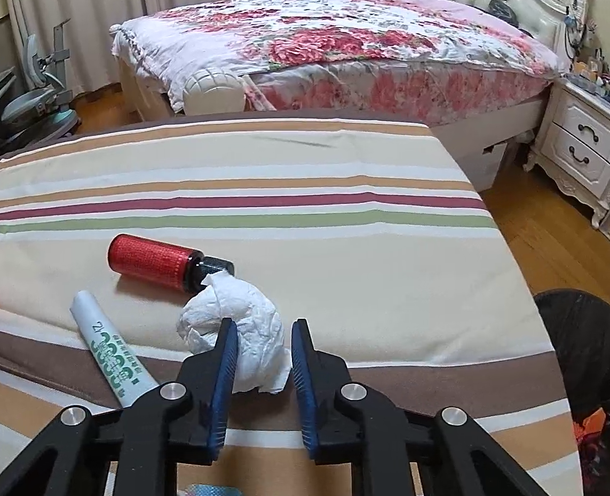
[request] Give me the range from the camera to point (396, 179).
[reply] 24.1 cm
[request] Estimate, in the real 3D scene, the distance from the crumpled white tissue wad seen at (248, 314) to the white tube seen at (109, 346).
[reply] 7.3 cm
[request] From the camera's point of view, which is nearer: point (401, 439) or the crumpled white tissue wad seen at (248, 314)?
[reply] point (401, 439)
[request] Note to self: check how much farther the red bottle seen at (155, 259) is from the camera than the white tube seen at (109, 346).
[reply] 3.0 cm
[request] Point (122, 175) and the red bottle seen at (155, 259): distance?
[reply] 13.5 cm
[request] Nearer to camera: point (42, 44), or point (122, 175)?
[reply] point (122, 175)
